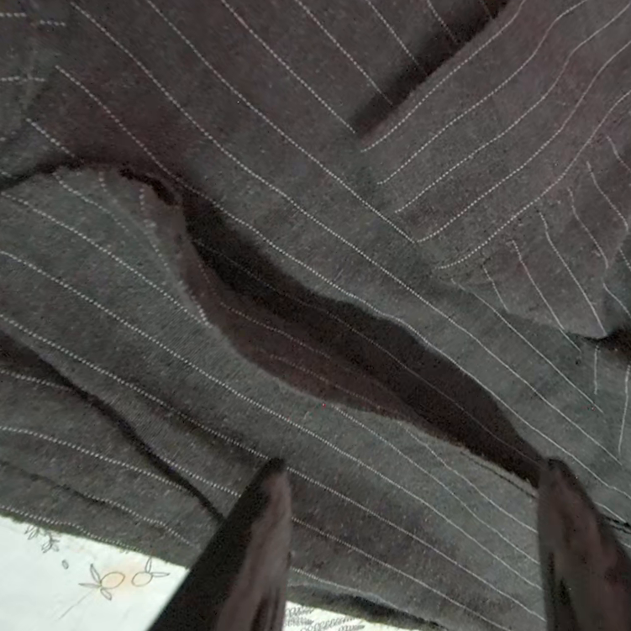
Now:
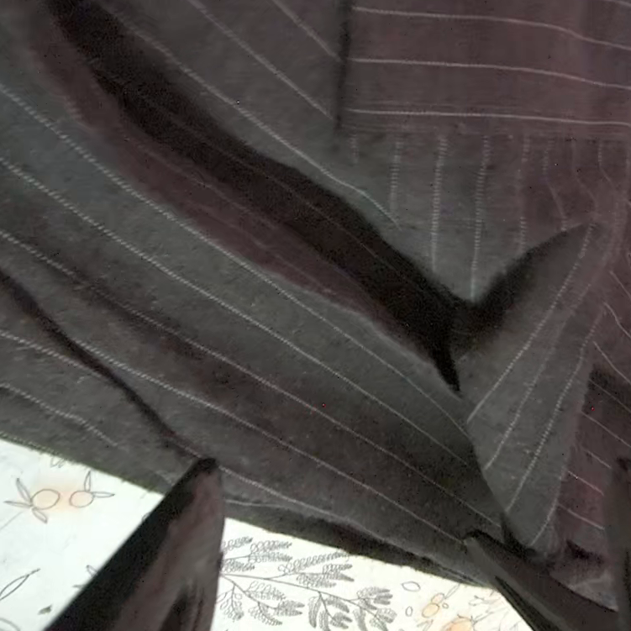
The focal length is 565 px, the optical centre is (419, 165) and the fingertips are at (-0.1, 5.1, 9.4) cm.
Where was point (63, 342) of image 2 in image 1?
[154, 462]
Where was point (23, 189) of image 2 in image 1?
[129, 337]
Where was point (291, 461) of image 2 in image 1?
[328, 548]
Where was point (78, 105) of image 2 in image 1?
[183, 277]
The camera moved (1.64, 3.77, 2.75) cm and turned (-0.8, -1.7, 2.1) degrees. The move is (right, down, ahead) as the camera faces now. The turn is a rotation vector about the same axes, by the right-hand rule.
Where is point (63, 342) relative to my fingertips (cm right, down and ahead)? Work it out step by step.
In image 1: (154, 462)
Lens distortion: small
With the camera's turn undone = (154, 462) rotated by (0.8, 1.7, -2.1) degrees = (187, 457)
Shift in x = 187 − 63 = 124 px
Pixels from centre = 187 − 419 = -232 px
Depth = (focal length × move right − pixels from centre × move ahead) / shift = (565 × 1.64 − (-232) × 2.75) / 124 = (926.6 − (-638)) / 124 = 1564.6 / 124 = 12.6 cm
Right of the camera ≈ -7.9 cm
Down from the camera ≈ 3.7 cm
Offset = (right, down, depth) − fingertips = (-7.9, 3.7, 12.6) − (-0.1, 5.1, 9.4) = (-7.8, -1.4, 3.2) cm
Is that point where the fingertips would close? no
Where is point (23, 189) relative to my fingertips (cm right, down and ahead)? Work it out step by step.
In image 1: (129, 337)
Lens distortion: small, but non-square pixels can throw off triangulation
Depth ≈ 11.8 cm
Right of the camera = (x − centre x) × depth / focal length = (23 − 419) × 11.8 / 565 = -8.3 cm
Down from the camera = (y − centre y) × depth / focal length = (189 − 165) × 11.8 / 565 = 0.5 cm
Offset = (right, down, depth) − fingertips = (-8.3, 0.5, 11.8) − (-0.1, 5.1, 9.4) = (-8.2, -4.6, 2.4) cm
Is that point where the fingertips would close? no
